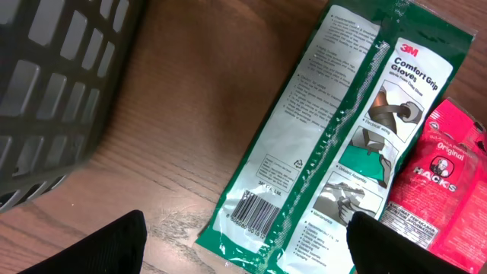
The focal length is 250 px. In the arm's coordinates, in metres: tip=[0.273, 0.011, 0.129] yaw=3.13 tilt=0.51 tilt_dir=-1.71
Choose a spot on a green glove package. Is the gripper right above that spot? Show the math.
Green glove package: at (342, 129)
Spot straight below the gripper: (234, 181)
Error right in the image ≈ 0.098 m
Error up in the image ≈ 0.048 m
Image right, in the arm's axes = (cos(yaw), sin(yaw)) = (cos(3.13), sin(3.13)) = (-1.000, 0.012)
Image up, in the arm's axes = (-sin(yaw), cos(yaw)) = (-0.012, -1.000)
Move = error right × image right + error up × image up = 0.098 × (-1.000, 0.012) + 0.048 × (-0.012, -1.000) = (-0.099, -0.047) m
Target = tip + move = (0.273, 0.011) + (-0.099, -0.047) = (0.174, -0.036) m
Distance to move = √((-0.099)² + (-0.047)²) = 0.110 m
Lined up (within 0.02 m)? 0.110 ≥ 0.02, so no
